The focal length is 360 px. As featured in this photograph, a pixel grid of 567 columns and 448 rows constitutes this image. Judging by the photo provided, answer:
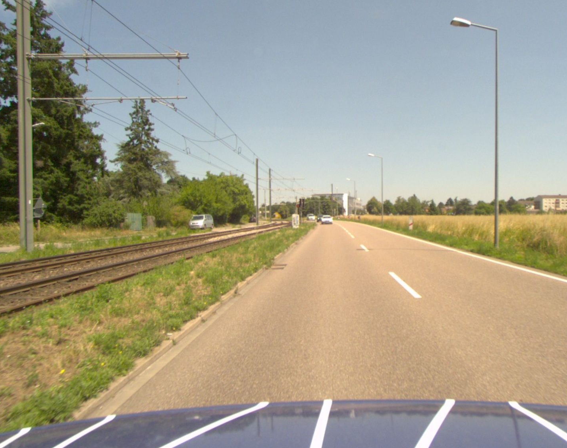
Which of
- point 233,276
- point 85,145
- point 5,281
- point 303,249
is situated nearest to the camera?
point 233,276

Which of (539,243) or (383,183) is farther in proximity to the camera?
(383,183)

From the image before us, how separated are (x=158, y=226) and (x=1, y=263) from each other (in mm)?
29915

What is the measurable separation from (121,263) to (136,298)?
306 inches

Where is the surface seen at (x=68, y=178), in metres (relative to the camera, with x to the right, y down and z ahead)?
(-18.84, -4.07, 35.00)

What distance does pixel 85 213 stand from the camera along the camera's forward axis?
33737 mm

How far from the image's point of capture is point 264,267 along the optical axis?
438 inches

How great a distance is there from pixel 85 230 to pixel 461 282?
1281 inches

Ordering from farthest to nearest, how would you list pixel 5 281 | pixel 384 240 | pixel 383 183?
pixel 383 183, pixel 384 240, pixel 5 281

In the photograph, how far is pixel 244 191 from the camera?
245ft

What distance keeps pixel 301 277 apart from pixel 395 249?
25.6ft

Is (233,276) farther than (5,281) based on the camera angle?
No

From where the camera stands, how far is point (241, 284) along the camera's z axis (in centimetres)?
863

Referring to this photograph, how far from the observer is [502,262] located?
10.9m

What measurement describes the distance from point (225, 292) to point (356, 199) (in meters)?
67.0

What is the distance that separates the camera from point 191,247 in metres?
19.5

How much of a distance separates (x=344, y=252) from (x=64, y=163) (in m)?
30.6

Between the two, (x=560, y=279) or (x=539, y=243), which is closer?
(x=560, y=279)

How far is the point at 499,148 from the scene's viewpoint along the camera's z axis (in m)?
12.3

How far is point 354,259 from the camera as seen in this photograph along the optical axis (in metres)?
13.4

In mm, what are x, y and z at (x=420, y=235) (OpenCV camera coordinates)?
(8841, 752, 22145)

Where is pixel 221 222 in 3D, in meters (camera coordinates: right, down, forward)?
(-9.84, -0.31, 62.53)

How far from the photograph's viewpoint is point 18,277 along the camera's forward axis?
10.7 metres
